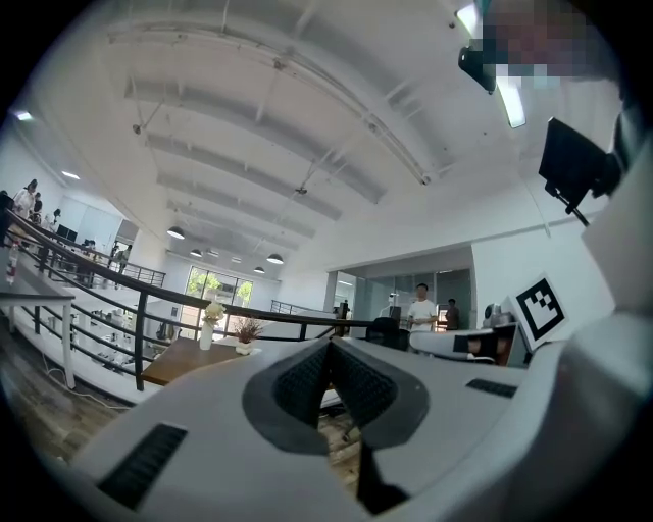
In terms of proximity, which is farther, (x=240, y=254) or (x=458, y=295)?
(x=240, y=254)

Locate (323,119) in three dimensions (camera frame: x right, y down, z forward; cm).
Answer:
(-8.2, -216.0, 185.0)

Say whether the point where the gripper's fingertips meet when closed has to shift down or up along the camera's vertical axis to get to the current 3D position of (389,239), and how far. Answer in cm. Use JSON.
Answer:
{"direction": "up", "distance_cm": 48.4}

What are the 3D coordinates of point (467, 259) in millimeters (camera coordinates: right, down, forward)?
(3351, -47, 2990)

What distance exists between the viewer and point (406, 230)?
2546 mm

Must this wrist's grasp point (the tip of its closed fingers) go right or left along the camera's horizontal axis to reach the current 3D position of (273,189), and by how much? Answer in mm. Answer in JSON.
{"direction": "left", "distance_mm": 1388}

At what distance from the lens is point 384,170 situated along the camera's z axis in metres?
2.623

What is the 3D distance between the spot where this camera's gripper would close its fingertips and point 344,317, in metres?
3.640

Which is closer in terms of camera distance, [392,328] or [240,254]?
[392,328]

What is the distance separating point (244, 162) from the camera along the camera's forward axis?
2.899 meters

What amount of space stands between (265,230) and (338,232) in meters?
3.159

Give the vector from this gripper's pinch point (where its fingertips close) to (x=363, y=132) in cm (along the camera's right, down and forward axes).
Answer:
(50.7, -199.9, 176.8)

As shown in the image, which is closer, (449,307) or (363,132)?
(363,132)

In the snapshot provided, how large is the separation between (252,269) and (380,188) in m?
5.893

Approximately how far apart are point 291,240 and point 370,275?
11.750 ft

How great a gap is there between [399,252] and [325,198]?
2.383 metres

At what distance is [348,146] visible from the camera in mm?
2149

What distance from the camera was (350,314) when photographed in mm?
5330

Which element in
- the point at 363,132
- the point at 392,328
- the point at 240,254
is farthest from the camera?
the point at 240,254

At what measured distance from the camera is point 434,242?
207.2 cm

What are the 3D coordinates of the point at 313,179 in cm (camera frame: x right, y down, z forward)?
(-35.7, -186.7, 326.4)

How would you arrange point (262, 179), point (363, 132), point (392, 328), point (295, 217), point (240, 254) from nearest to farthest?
point (392, 328) → point (363, 132) → point (262, 179) → point (295, 217) → point (240, 254)

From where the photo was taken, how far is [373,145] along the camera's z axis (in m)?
2.145

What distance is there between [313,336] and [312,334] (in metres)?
0.049

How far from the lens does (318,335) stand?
3.154m

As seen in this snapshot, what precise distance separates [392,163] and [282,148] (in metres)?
1.984

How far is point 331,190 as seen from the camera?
3.521m
